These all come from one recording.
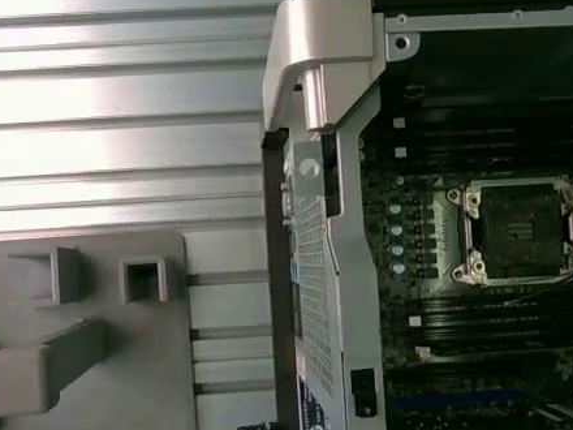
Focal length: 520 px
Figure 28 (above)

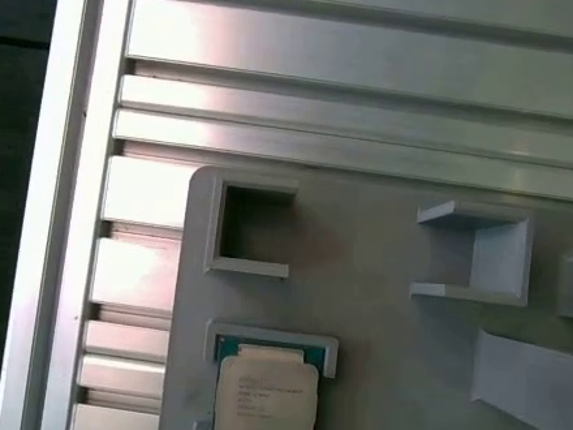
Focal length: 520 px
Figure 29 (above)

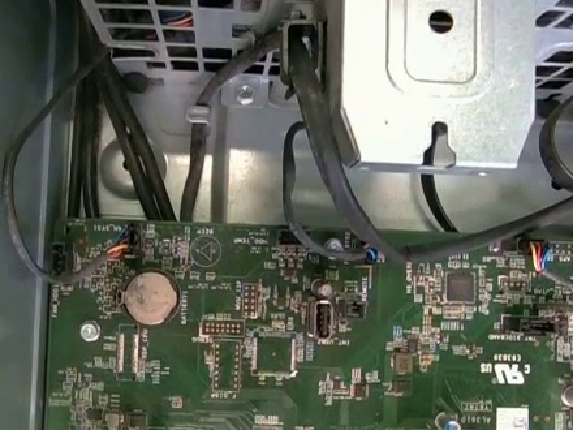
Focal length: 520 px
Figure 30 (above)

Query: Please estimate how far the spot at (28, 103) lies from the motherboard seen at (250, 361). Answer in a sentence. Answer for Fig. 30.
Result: distance from the spot at (28, 103) to the motherboard seen at (250, 361) is roughly 4.9 inches
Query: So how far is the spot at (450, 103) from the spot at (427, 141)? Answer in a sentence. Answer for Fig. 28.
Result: The actual distance between the spot at (450, 103) and the spot at (427, 141) is close to 1.3 inches.
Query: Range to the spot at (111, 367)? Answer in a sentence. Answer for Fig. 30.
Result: Looking through the camera, the spot at (111, 367) is about 7.6 inches away.
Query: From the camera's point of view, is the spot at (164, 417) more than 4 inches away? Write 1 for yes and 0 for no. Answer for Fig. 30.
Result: 1
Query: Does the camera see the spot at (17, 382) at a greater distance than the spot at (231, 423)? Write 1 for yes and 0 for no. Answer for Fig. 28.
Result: 0
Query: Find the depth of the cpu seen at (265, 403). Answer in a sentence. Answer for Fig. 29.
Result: The range from the camera to the cpu seen at (265, 403) is 8.6 inches.
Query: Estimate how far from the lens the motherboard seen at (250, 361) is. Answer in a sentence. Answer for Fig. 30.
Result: From the lens, the motherboard seen at (250, 361) is about 7.8 inches away.
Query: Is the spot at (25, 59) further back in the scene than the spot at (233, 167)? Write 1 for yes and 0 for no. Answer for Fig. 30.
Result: 0
